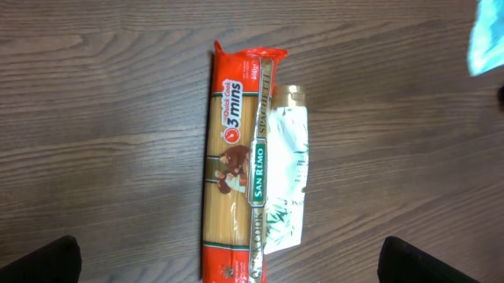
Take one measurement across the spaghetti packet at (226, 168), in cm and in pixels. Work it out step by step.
Real size ≈ 7.2 cm
Endpoints: (205, 167), (266, 172)
Size in pixels = √((266 − 205)² + (172 − 167)²) = 61 px
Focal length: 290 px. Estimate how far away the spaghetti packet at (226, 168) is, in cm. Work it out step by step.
Distance = focal length × real size ÷ size in pixels = 290 × 7.2 ÷ 61 = 34.2 cm
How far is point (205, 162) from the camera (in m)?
0.366
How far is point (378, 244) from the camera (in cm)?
42.9
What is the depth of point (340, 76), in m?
0.413
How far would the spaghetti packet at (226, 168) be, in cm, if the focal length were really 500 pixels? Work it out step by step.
Distance = focal length × real size ÷ size in pixels = 500 × 7.2 ÷ 61 = 59.0 cm
